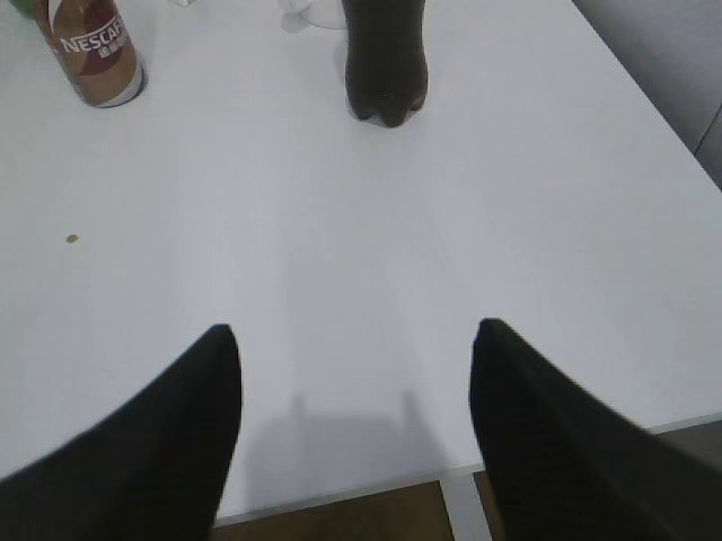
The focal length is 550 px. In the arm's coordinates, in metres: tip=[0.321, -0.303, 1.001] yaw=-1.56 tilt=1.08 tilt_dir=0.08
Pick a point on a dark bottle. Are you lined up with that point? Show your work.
Dark bottle: pixel (384, 58)
Going straight down, the gripper lands at: (399, 527)
Gap right in the picture ≈ 0.009 m, ignoring height (the point only appears left of the landing spot because of the viewpoint)
Gap up in the picture ≈ 0.259 m
Picture right, in the arm's axes = (cos(yaw), sin(yaw)) = (cos(-1.56), sin(-1.56)) = (0.011, -1.000)
Picture up, in the arm's axes = (-sin(yaw), cos(yaw)) = (1.000, 0.011)
Move = gap right × picture right + gap up × picture up = 0.009 × (0.011, -1.000) + 0.259 × (1.000, 0.011) = (0.259, -0.006) m
Target = tip + move = (0.321, -0.303) + (0.259, -0.006) = (0.580, -0.309) m
Length of the move = √(0.259² + (-0.006)²) = 0.259 m
Lined up (within 0.02 m)? 0.259 ≥ 0.02, so no
